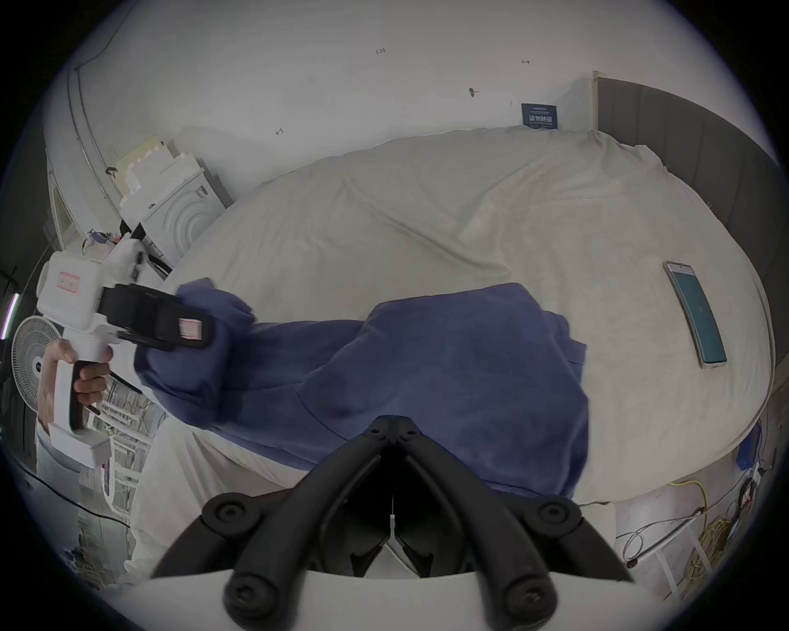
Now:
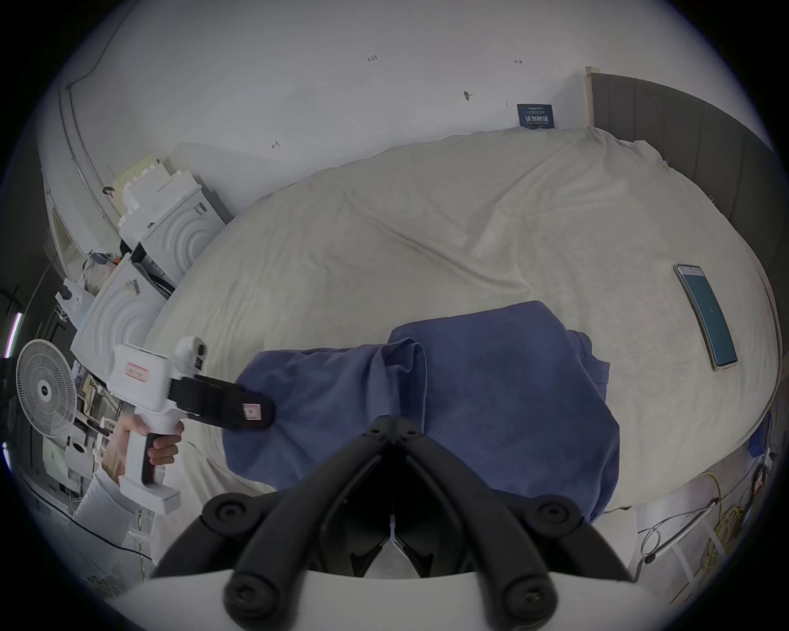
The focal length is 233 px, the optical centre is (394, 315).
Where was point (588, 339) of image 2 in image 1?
[566, 321]
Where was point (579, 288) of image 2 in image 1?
[562, 275]
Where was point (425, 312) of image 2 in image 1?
[409, 290]
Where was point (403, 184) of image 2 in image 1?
[401, 173]
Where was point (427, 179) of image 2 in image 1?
[424, 170]
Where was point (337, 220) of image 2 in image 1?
[334, 205]
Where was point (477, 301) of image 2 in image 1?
[459, 282]
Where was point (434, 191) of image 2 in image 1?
[430, 181]
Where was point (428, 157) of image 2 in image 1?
[428, 149]
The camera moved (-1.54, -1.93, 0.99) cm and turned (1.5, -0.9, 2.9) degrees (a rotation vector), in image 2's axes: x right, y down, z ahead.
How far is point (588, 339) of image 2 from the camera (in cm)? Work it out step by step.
In image 1: (566, 321)
Lens distortion: too large to triangulate
Depth ≈ 17.5 cm
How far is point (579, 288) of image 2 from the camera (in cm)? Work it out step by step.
In image 1: (562, 275)
Lens distortion: too large to triangulate
Depth ≈ 21.3 cm
